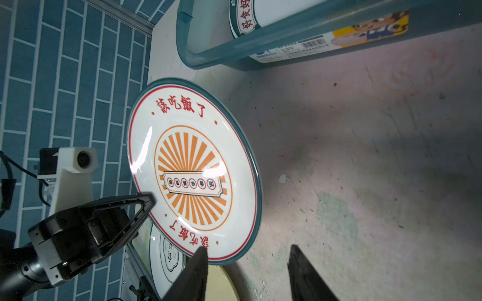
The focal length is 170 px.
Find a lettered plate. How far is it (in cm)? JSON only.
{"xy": [191, 158], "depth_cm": 16.6}
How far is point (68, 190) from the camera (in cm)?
17.9
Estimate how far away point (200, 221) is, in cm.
18.2
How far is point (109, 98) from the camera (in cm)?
56.5
